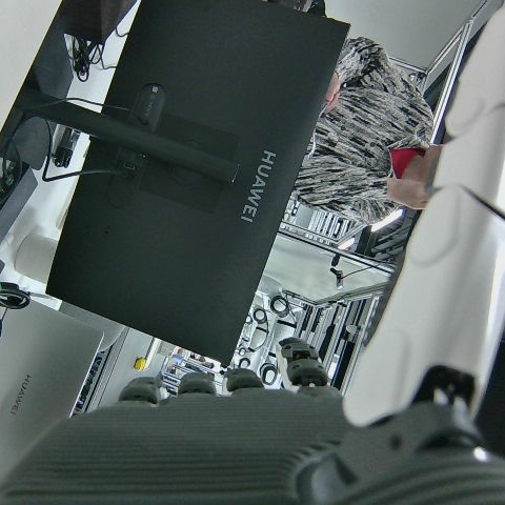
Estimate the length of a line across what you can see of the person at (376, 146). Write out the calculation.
Physical size ≈ 43.5 cm
Edge pixels: (351, 218), (402, 73)
Size in the image = √((402 − 351)² + (218 − 73)²) = 154 px
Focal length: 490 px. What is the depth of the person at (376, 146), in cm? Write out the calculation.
Distance from the camera = focal length × physical size ÷ size in the image = 490 × 43.5 ÷ 154 = 138.4 cm
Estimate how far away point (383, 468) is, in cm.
7.9
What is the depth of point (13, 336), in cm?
87.0
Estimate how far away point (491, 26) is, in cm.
10.8
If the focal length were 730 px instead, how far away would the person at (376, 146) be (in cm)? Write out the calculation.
Distance from the camera = focal length × physical size ÷ size in the image = 730 × 43.5 ÷ 154 = 206.2 cm
